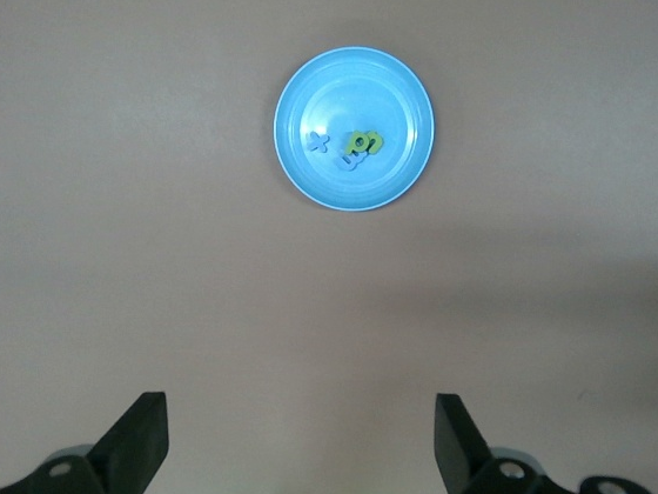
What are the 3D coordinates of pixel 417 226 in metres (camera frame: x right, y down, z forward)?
(0.119, -0.028, 0.609)

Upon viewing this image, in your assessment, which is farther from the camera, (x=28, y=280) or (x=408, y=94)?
(x=28, y=280)

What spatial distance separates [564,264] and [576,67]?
25.4 cm

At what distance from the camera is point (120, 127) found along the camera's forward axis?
1.948ft

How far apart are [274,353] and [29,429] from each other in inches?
15.29

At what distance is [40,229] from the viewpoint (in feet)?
2.032

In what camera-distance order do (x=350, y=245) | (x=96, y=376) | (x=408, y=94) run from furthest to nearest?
(x=96, y=376), (x=350, y=245), (x=408, y=94)

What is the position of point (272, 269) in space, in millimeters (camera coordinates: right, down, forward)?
(-78, 31, 623)

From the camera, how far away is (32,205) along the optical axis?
613 mm

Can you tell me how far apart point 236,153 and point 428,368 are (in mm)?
397

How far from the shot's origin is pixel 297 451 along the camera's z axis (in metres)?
0.670

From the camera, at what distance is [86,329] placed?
64.3cm

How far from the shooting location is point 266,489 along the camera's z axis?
26.85 inches

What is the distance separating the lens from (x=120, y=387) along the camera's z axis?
0.657 meters

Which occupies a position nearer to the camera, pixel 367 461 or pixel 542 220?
pixel 542 220

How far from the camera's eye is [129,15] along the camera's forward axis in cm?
57.0

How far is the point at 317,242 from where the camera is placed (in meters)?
0.616

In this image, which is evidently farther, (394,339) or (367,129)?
(394,339)

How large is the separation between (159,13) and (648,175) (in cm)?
66.4

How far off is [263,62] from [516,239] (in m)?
0.404

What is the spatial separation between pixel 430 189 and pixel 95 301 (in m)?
0.487

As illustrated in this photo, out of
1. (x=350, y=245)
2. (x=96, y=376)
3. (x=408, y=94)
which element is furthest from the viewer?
(x=96, y=376)

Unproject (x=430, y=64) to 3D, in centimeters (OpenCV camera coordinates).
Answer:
(12.8, -23.1, 57.4)
